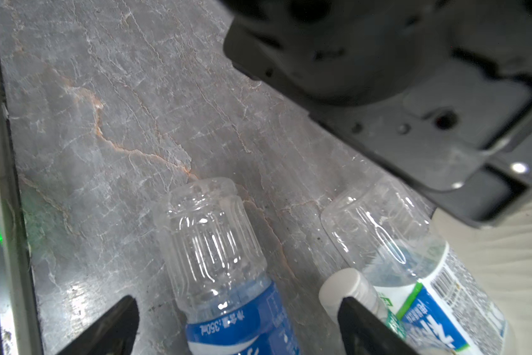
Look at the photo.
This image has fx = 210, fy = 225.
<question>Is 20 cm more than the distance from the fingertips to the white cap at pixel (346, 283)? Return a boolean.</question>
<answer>true</answer>
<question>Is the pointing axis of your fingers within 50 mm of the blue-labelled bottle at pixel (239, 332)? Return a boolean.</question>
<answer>true</answer>
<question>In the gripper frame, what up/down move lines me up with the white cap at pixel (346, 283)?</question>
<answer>down: 4.9 cm</answer>
